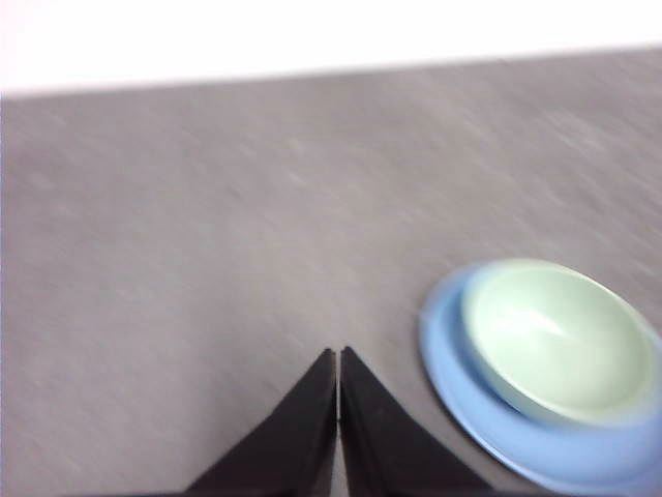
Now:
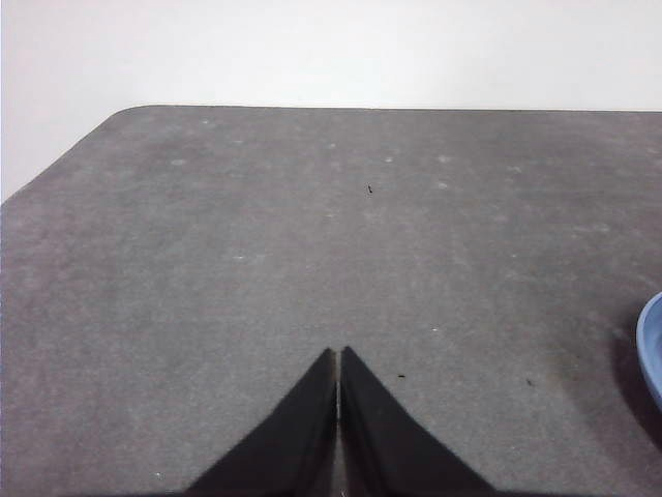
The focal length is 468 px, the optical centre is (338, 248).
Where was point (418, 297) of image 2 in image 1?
[280, 307]
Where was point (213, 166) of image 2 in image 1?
[77, 181]
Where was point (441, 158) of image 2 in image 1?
[295, 144]
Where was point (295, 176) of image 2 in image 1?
[162, 184]
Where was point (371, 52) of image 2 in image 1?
[217, 25]
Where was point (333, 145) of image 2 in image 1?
[194, 137]
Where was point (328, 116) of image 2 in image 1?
[184, 94]
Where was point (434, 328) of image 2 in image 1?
[293, 334]
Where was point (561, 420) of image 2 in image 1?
hidden
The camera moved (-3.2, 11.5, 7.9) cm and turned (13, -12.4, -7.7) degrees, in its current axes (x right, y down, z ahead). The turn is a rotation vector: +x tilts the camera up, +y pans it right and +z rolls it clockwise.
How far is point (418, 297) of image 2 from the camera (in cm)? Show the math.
Match in image 1: (280, 307)
Lens distortion: small
Corrected for the turn = (280, 307) rotated by (-13, 12.4, 7.7) degrees = (366, 418)
Parallax in y = 418 - 297 = 121 px
Pixels from centre = 418 - 248 = 170 px
Depth = (focal length * move down - pixels from centre * move ahead) / parallax = (468 * 11.5 - 170 * 7.9) / 121 = (5382 - 1343) / 121 = 4039 / 121 = 33.4 cm
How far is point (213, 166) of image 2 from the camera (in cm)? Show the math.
Match in image 1: (77, 181)
Lens distortion: small
Corrected for the turn = (77, 181) rotated by (-13, 12.4, 7.7) degrees = (203, 264)
Parallax in y = 264 - 166 = 98 px
Pixels from centre = 264 - 248 = 16 px
Depth = (focal length * move down - pixels from centre * move ahead) / parallax = (468 * 11.5 - 16 * 7.9) / 98 = (5382 - 126.4) / 98 = 5255.6 / 98 = 53.6 cm
